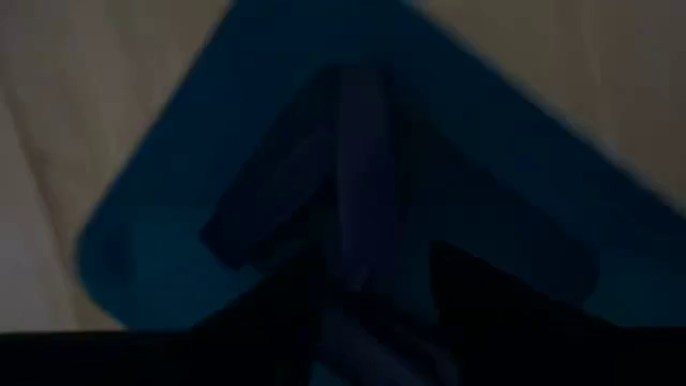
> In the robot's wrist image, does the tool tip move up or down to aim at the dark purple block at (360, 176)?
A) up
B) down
A) up
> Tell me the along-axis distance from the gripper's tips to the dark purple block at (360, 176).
0.9 in
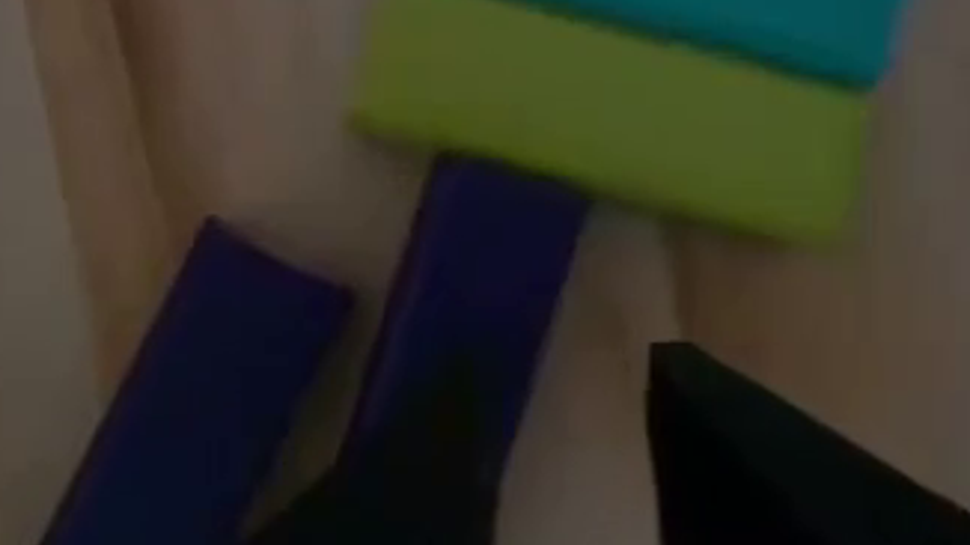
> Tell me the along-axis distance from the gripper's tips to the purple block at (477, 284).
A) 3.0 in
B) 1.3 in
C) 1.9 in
B) 1.3 in
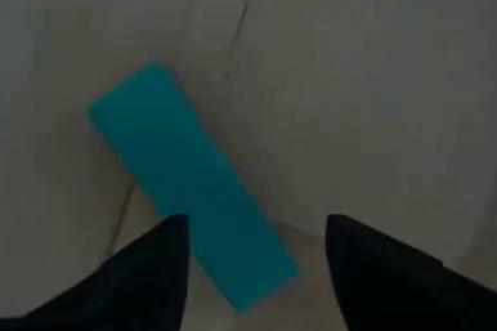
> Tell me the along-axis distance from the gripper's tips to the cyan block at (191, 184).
0.6 in
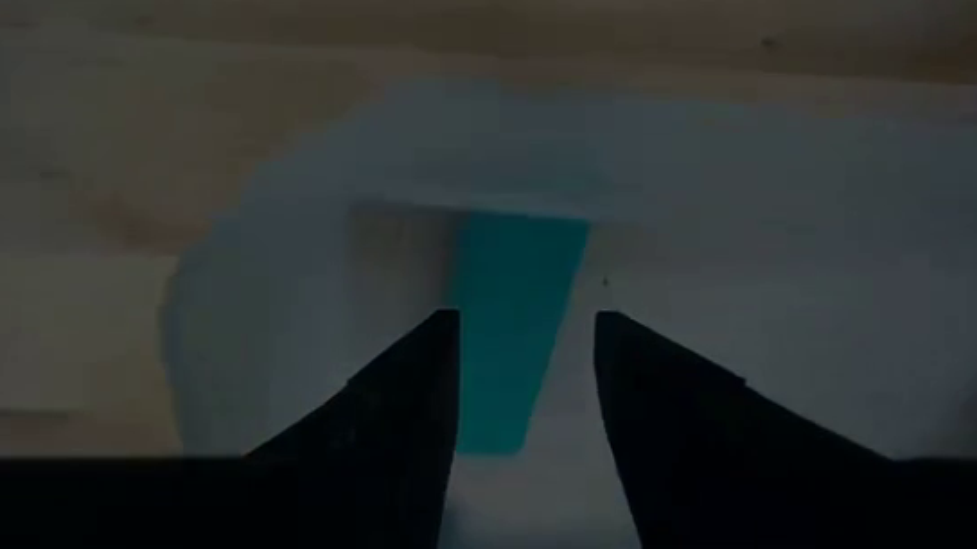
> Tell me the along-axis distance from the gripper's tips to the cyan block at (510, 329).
1.0 in
